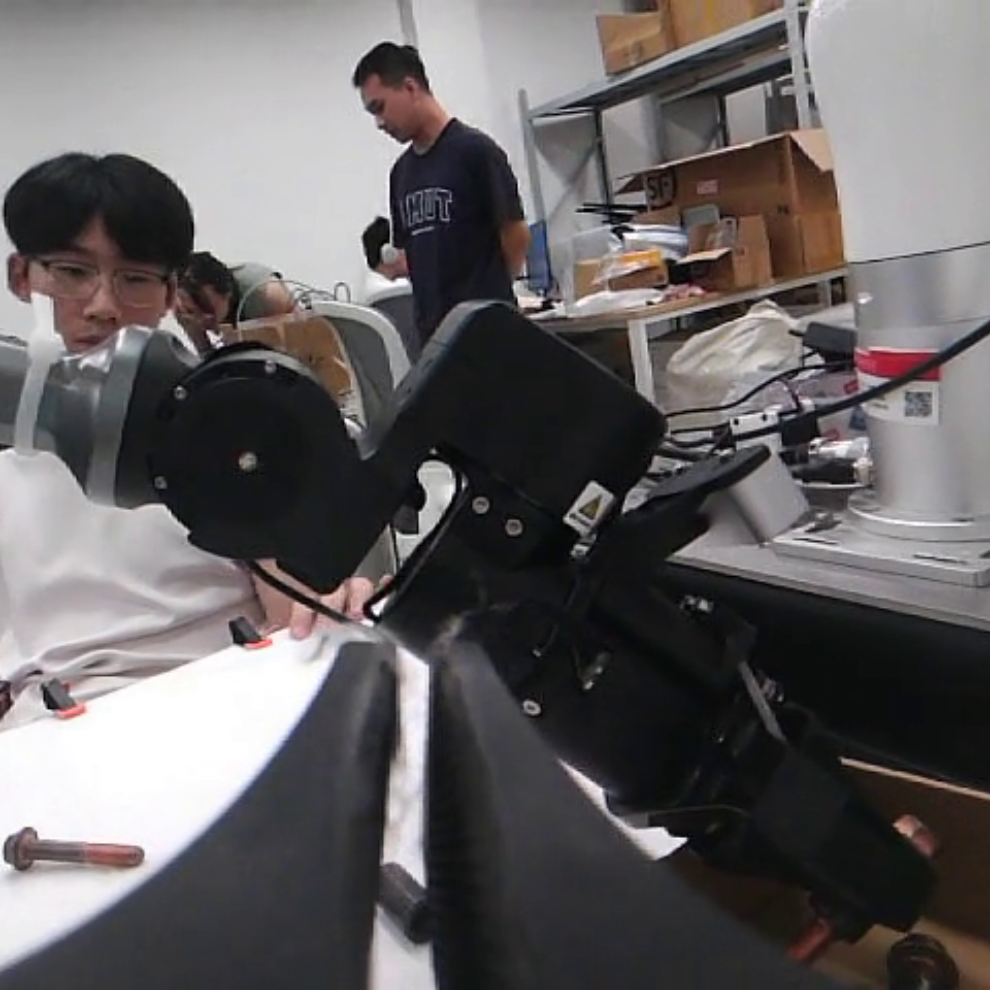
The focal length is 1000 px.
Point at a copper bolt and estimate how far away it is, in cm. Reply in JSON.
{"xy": [21, 850], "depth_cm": 50.0}
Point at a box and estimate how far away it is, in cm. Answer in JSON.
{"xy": [632, 40], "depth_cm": 443.4}
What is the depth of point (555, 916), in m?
0.07
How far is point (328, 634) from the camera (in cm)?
74.7
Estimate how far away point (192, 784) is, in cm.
55.4
